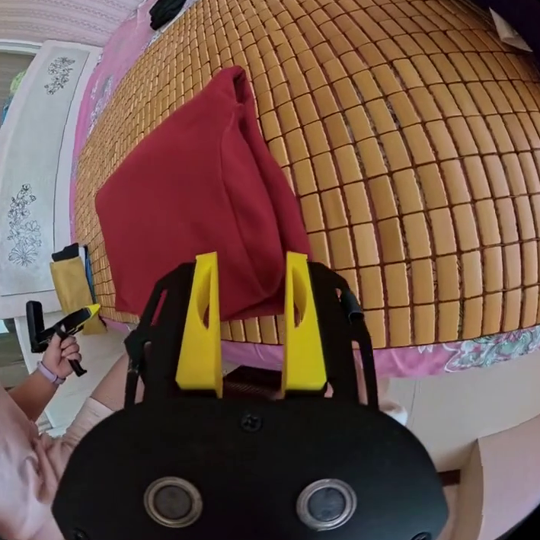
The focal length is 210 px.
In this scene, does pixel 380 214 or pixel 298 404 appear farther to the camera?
pixel 380 214

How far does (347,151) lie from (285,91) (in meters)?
0.12

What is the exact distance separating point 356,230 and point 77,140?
1.43 metres

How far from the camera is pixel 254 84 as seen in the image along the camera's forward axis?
22.2 cm

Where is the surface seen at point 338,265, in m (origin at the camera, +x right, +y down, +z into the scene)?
(0.066, -0.004, 0.200)

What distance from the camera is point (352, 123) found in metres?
0.17

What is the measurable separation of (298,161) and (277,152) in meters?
0.03

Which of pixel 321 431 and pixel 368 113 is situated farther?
pixel 368 113

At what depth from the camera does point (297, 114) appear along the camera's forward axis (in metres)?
0.20

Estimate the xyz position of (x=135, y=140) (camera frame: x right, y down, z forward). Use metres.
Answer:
(-0.312, -0.301, 0.380)

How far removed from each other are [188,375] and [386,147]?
221 millimetres

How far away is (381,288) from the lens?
0.595 ft

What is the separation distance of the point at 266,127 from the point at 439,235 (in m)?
0.22

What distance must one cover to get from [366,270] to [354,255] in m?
0.02

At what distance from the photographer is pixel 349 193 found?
0.610 ft

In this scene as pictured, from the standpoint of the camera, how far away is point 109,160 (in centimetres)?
47.6

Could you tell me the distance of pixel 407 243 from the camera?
0.17 m

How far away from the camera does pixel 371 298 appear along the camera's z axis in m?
0.19

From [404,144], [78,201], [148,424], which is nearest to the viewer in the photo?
[148,424]

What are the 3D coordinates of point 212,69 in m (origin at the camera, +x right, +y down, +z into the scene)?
(-0.091, -0.340, 0.255)

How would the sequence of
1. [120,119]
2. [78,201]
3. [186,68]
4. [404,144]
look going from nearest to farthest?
[404,144], [186,68], [120,119], [78,201]

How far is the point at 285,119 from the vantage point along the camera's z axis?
0.678ft

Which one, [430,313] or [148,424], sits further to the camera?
[430,313]
